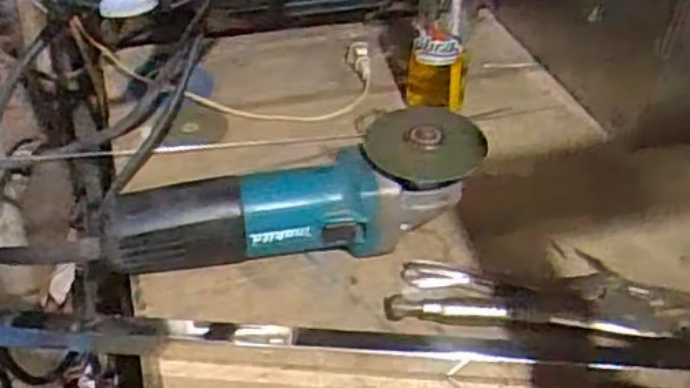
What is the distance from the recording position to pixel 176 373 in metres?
0.520

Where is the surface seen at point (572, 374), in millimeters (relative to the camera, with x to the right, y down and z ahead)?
(151, 120, 529)

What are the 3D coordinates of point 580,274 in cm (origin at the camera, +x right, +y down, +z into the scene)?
(18.2, 6.2, 61.9)

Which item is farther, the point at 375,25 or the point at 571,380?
the point at 375,25

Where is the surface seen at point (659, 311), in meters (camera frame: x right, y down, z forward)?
(0.226, 0.085, 0.578)

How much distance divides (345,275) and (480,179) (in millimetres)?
178

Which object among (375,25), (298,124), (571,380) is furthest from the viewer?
(375,25)

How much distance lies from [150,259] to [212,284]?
5.0 cm

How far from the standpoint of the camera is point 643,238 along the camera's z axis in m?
0.656

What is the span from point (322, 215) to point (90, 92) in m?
0.540

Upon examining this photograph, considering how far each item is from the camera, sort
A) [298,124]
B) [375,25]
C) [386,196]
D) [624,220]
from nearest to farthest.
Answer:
[386,196]
[624,220]
[298,124]
[375,25]

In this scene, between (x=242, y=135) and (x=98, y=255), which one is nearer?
(x=98, y=255)

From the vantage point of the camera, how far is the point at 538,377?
530 millimetres

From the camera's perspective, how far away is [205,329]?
0.543m

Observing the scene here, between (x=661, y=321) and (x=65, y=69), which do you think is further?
(x=65, y=69)

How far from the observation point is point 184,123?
2.436 feet

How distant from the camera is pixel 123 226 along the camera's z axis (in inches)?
21.74

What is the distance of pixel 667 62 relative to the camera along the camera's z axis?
2.459 ft

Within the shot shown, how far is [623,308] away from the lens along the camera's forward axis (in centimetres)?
57.6

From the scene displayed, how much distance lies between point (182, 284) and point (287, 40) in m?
0.405

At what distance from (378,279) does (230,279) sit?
4.47 inches

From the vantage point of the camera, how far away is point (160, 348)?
1.739ft

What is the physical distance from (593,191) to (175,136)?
0.382m
